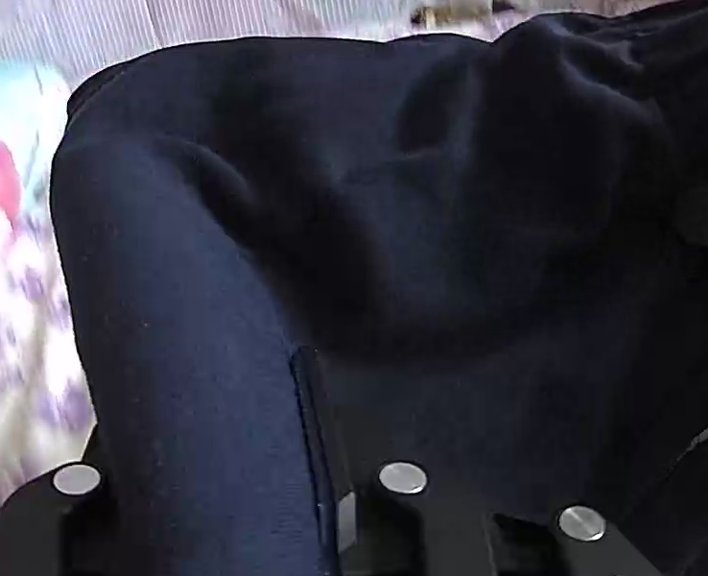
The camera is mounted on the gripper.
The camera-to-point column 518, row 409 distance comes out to 5.6 inches.
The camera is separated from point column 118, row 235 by 4.3 inches.
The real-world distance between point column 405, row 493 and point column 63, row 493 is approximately 1.9 inches.
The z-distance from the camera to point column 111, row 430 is 3.3 inches.
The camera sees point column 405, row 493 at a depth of 3.1 inches.
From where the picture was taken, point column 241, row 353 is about 3.9 inches away.
